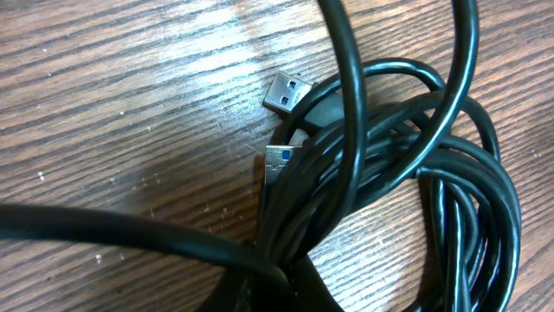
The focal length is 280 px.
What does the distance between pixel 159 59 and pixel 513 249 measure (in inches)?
5.37

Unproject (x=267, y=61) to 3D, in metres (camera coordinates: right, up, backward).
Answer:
(-0.003, 0.033, -0.098)

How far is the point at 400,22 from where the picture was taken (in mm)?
107

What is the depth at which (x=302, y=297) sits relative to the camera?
6.0 cm

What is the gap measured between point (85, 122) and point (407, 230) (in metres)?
0.120

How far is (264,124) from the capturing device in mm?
98

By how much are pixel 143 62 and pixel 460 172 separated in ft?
0.358

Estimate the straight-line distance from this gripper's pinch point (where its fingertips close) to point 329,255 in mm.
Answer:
22

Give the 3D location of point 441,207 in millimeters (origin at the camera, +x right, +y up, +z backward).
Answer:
(61, -19, -104)

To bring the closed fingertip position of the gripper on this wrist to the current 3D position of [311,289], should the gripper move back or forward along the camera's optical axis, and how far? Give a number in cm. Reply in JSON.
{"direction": "back", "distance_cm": 3.3}

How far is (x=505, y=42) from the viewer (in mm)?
116

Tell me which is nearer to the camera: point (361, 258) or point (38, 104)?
point (38, 104)

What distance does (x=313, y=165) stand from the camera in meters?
0.082

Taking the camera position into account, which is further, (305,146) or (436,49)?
(436,49)

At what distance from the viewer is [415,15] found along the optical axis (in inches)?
4.24

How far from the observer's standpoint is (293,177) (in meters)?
0.083

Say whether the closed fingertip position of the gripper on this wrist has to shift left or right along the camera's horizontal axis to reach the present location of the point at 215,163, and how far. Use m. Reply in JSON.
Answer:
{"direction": "left", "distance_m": 0.020}

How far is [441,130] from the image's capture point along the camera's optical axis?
7.3cm

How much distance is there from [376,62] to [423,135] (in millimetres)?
32

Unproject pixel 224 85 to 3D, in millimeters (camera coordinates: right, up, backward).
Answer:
(-18, 24, -95)

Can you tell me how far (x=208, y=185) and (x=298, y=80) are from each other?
0.156 ft

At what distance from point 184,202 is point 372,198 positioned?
0.060m

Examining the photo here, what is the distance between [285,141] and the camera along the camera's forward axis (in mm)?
95

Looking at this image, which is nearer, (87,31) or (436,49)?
(87,31)

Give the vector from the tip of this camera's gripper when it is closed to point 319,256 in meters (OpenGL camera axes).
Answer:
(0.016, -0.003, -0.008)
